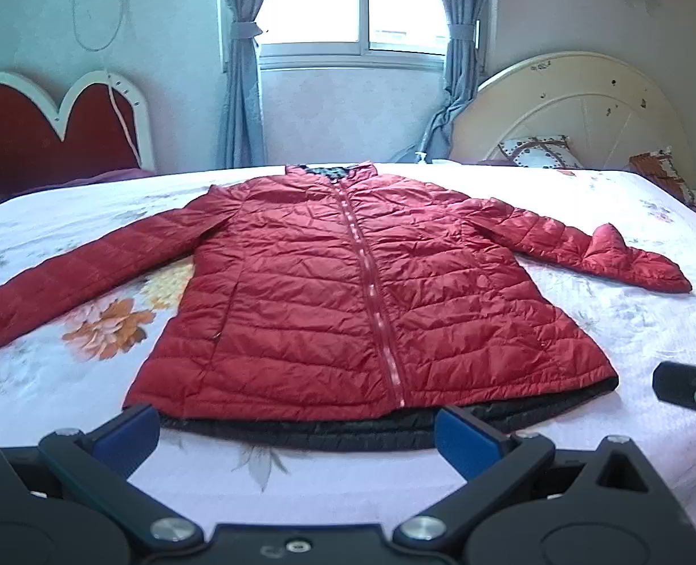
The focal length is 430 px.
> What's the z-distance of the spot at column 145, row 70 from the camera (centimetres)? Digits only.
141.3
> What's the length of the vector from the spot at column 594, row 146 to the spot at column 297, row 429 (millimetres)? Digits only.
2176
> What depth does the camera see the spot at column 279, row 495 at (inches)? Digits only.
11.1
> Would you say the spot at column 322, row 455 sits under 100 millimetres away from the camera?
No.
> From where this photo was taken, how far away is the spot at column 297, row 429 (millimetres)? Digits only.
330
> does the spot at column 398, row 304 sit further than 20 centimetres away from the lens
Yes.
